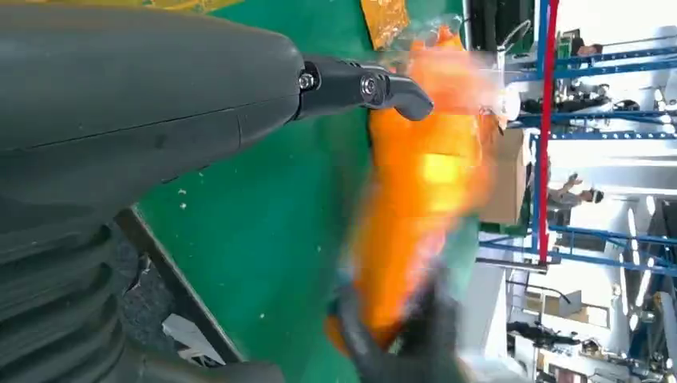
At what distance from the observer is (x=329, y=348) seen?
1.315 ft

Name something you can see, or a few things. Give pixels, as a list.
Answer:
- held bottle (419, 192)

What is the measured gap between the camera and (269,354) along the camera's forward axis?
307 mm

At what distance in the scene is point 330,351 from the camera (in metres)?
0.404
